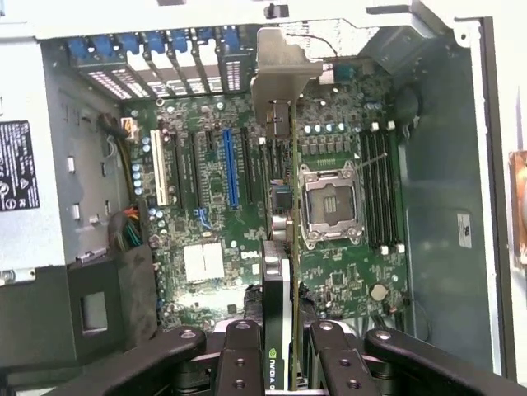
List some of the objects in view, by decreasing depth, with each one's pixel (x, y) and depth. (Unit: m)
- black RAM slot: [377, 201], 0.397 m
- black RAM slot: [390, 173], 0.397 m
- black RAM slot: [366, 170], 0.395 m
- black RAM slot: [380, 146], 0.394 m
- silver CPU socket: [331, 206], 0.394 m
- green motherboard: [203, 168], 0.385 m
- black RAM slot: [246, 149], 0.383 m
- blue PCIe slot: [230, 167], 0.380 m
- black RAM slot: [194, 148], 0.379 m
- black RAM slot: [179, 176], 0.378 m

